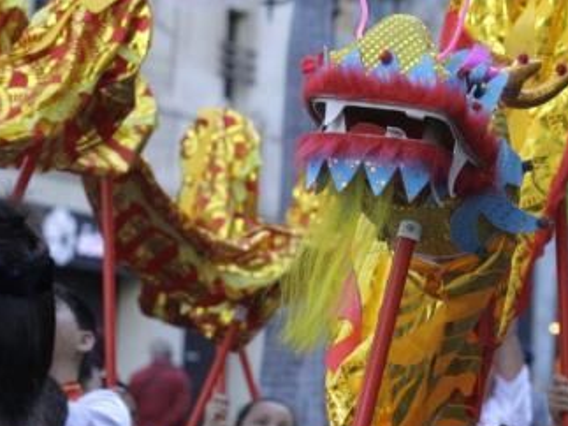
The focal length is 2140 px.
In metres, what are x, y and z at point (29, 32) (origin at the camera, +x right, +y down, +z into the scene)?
(-0.66, -0.47, 5.54)

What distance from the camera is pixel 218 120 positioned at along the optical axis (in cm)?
746

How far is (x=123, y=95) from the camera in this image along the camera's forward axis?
552 cm

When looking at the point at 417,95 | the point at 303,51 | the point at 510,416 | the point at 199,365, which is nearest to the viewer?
the point at 417,95

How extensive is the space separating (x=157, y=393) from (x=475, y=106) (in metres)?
7.97

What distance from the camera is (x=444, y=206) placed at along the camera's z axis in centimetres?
413

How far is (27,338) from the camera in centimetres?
314

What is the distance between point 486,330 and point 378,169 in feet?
3.25

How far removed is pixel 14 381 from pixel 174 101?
15422mm

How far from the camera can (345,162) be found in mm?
3954

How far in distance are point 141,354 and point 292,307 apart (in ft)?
46.4

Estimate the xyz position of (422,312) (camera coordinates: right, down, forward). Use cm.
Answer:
(30, 22, 467)

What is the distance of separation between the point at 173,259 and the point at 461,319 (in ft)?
7.19

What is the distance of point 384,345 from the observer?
160 inches

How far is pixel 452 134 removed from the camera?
4013 millimetres

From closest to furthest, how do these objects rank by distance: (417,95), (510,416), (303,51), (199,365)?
1. (417,95)
2. (510,416)
3. (303,51)
4. (199,365)

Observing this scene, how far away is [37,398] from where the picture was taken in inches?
125

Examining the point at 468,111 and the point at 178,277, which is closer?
the point at 468,111

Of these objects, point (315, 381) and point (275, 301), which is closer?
point (275, 301)

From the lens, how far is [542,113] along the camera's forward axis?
16.1 feet

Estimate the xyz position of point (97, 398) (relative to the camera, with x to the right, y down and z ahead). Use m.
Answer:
(-0.51, 0.51, 5.90)

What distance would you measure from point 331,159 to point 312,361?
24.2 ft

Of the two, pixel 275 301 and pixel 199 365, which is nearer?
pixel 275 301
